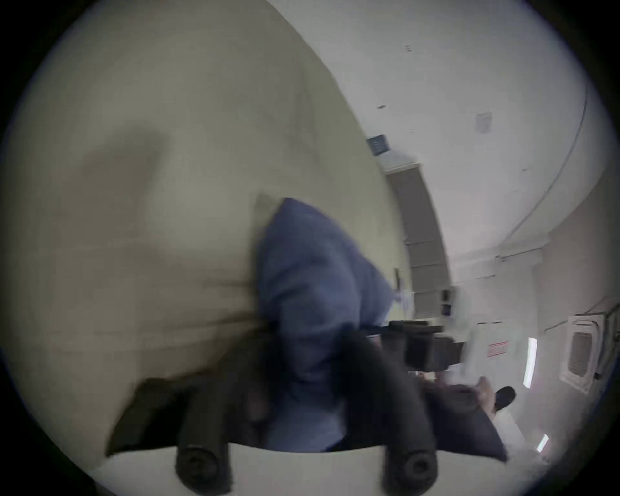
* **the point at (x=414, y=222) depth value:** 112.8 centimeters
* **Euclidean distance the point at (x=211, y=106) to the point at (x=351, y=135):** 51.1 centimeters
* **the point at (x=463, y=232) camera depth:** 244.2 centimeters
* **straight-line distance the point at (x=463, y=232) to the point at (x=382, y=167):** 233.0 centimeters
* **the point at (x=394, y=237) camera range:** 82.4 centimeters
